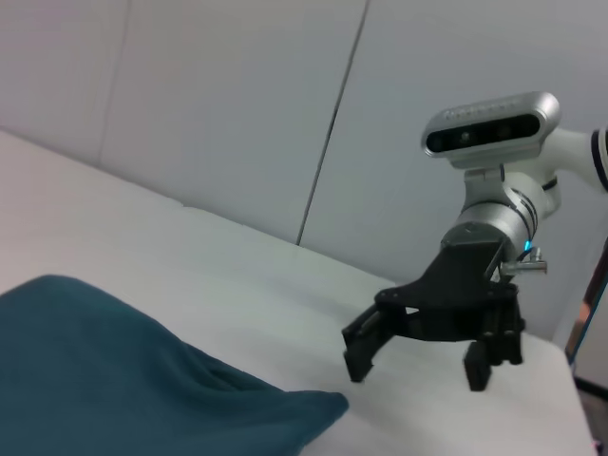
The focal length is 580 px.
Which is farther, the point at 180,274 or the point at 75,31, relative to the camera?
the point at 75,31

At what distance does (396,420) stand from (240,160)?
1.815ft

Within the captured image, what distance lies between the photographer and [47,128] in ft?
3.368

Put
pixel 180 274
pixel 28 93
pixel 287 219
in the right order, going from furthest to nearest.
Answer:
pixel 28 93 → pixel 287 219 → pixel 180 274

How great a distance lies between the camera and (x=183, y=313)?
0.534 m

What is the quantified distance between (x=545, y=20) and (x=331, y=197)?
1.184 ft

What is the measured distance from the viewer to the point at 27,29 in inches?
39.56

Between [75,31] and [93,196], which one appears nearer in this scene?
[93,196]

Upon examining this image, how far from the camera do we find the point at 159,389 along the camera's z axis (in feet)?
1.302

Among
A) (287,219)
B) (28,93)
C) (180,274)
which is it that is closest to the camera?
(180,274)

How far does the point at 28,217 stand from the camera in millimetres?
656

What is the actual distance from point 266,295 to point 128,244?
171mm

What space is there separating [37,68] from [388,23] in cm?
61.3

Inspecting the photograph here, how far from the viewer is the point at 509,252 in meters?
0.436

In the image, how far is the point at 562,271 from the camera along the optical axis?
78.3 centimetres

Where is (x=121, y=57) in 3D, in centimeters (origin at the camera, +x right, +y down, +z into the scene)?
(-29.1, -28.8, 96.2)

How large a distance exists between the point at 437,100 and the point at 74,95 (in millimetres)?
612

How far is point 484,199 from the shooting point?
49.0 centimetres

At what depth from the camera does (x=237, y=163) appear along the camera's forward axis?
0.920 m

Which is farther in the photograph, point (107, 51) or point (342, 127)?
point (107, 51)

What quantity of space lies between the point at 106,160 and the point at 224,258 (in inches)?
15.70

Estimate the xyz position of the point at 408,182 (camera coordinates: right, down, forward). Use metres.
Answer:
(0.156, -0.069, 0.817)

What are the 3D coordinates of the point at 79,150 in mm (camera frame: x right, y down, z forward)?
(-380, -142, 1012)
